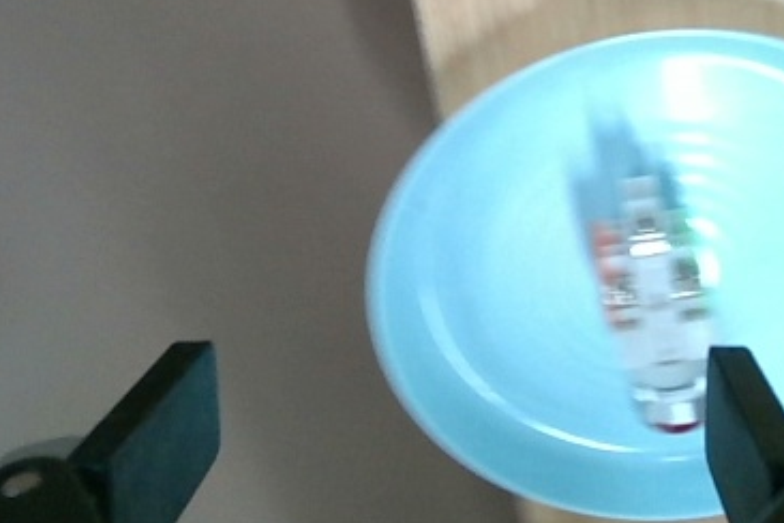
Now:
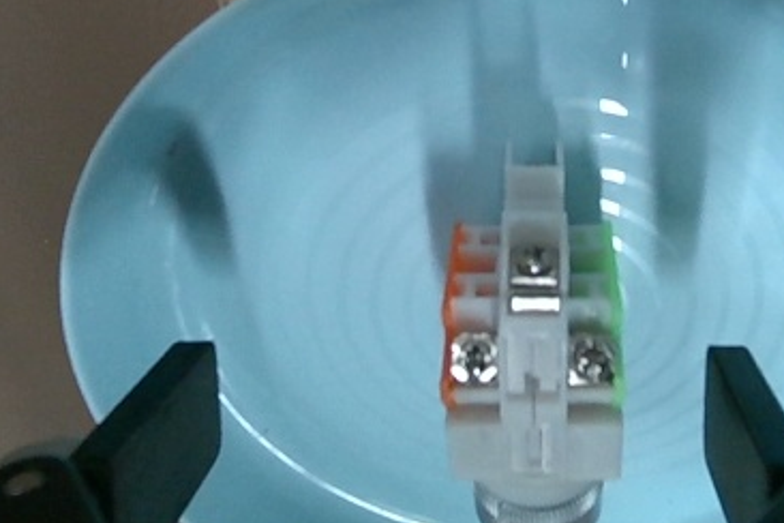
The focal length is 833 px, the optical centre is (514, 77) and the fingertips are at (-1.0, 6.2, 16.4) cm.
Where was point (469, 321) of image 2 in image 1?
[611, 271]
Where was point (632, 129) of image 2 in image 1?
[691, 150]
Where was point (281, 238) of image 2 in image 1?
[487, 252]
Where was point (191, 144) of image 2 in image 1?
[433, 203]
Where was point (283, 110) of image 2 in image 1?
[484, 172]
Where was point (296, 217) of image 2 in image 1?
[495, 236]
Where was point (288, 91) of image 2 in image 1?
[486, 160]
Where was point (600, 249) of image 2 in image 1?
[683, 221]
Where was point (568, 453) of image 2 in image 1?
[684, 342]
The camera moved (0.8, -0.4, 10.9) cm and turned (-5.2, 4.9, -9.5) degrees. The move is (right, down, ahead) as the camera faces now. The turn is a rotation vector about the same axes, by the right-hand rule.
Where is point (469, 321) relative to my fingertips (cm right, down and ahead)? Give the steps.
In image 1: (611, 271)
Lens distortion: small
Without the rotation = (611, 271) rotated by (5.2, -4.9, 9.5) degrees = (512, 199)
Shift in y = 199 - 321 = -122 px
Pixels from centre = 199 - 77 = 122 px
Depth = (focal length × move down - pixels from centre × move ahead) / shift = (833 × (-0.4) - 122 × 10.9) / (-122) = (-333.2 - 1329.8) / (-122) = -1663 / (-122) = 13.6 cm
Right of the camera = (x - centre x) × depth / focal length = (469 - 514) × 13.6 / 833 = -0.7 cm
Down from the camera = (y - centre y) × depth / focal length = (321 - 77) × 13.6 / 833 = 4.0 cm
Offset = (right, down, depth) - fingertips = (-0.7, 4.0, 13.6) - (-1.0, 6.2, 16.4) = (0.3, -2.2, -2.8) cm
Between the fingers? no
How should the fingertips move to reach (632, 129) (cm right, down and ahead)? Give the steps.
In image 1: (691, 150)
Lens distortion: small
Without the rotation = (691, 150) rotated by (5.2, -4.9, 9.5) degrees = (609, 96)
Shift in y = 96 - 129 = -33 px
Pixels from centre = 96 - 77 = 19 px
Depth = (focal length × move down - pixels from centre × move ahead) / shift = (833 × (-0.4) - 19 × 10.9) / (-33) = (-333.2 - 207.1) / (-33) = -540.3 / (-33) = 16.4 cm
Right of the camera = (x - centre x) × depth / focal length = (632 - 514) × 16.4 / 833 = 2.3 cm
Down from the camera = (y - centre y) × depth / focal length = (129 - 77) × 16.4 / 833 = 1.0 cm
Offset = (right, down, depth) - fingertips = (2.3, 1.0, 16.4) - (-1.0, 6.2, 16.4) = (3.3, -5.2, 0.0) cm
Between the fingers? no
